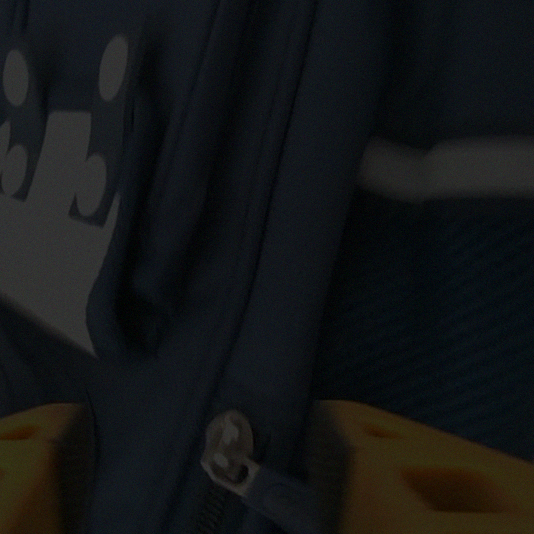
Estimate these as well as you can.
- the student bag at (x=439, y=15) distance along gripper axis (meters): 0.076
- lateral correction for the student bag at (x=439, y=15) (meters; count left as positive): -0.055
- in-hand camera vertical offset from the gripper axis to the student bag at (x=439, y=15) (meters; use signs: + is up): 0.053
